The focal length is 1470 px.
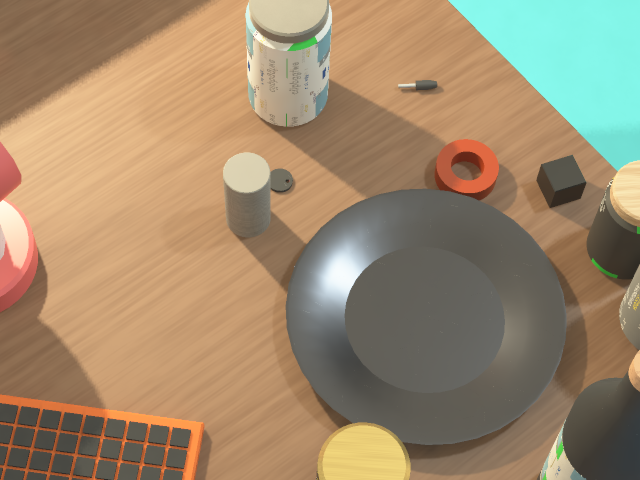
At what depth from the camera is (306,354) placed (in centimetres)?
130.9

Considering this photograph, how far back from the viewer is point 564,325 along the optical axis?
1326mm

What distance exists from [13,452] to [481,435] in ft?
1.319

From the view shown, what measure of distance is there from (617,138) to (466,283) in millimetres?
990

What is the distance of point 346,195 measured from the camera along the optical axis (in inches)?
55.25

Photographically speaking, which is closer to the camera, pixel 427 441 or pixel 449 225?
pixel 427 441

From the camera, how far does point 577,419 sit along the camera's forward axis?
109.7 cm

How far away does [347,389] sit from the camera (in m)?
1.298

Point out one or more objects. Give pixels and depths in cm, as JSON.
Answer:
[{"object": "plate", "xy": [426, 316], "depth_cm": 134.3}, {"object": "cylinder", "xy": [247, 194], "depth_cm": 130.6}]

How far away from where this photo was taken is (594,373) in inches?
52.17

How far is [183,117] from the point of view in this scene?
1.439 metres

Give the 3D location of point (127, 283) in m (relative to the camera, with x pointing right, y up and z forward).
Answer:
(-0.177, -0.040, 1.355)

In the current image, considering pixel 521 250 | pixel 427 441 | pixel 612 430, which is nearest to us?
pixel 612 430

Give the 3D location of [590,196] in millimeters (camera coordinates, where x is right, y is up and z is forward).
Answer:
(259, 42, 1410)

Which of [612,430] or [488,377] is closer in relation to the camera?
[612,430]

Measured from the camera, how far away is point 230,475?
127.3cm

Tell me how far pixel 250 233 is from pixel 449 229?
18.6 centimetres

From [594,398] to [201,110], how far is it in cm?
53.7
